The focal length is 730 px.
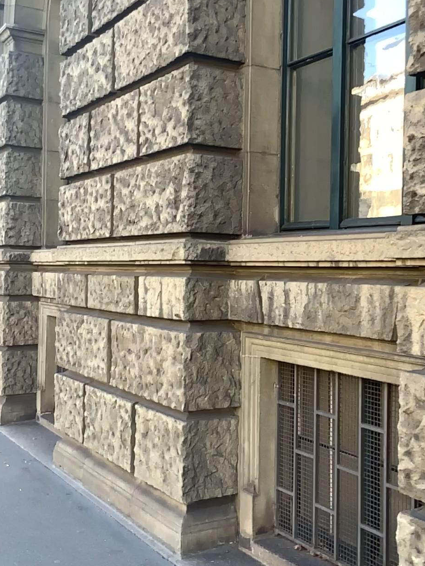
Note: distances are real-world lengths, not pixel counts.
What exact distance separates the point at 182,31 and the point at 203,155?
30.9 inches

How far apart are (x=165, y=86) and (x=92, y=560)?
277 centimetres

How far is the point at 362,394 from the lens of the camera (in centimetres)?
359

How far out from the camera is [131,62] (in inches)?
188

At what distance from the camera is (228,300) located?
13.6 feet

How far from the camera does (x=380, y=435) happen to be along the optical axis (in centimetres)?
348

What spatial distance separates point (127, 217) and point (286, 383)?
4.98ft

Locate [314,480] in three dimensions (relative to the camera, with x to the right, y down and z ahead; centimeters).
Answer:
(55, 106, 395)

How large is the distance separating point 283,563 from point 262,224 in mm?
1877

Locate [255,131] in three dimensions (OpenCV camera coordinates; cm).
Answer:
(26, -90, 430)

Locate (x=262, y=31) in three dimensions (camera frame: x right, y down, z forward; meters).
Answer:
(0.30, -1.52, 4.34)

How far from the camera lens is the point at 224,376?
419 centimetres

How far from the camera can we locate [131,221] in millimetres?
4708

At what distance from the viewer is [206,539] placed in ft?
13.8

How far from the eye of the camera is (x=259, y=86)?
4.32 meters

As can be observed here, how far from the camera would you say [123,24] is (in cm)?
488
